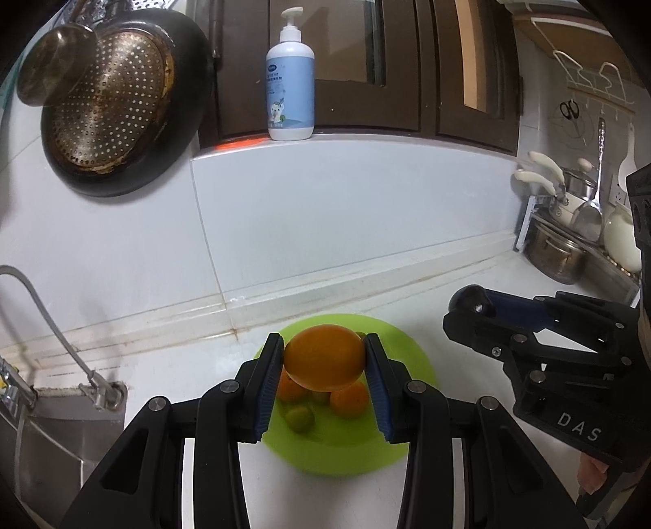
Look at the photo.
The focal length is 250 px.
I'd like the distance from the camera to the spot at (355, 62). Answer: 286 mm
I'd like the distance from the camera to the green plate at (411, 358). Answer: 281 mm
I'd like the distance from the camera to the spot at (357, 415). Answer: 229 mm
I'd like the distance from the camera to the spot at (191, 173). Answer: 232 mm
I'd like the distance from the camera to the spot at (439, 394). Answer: 69 mm
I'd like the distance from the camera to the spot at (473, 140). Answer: 412 mm
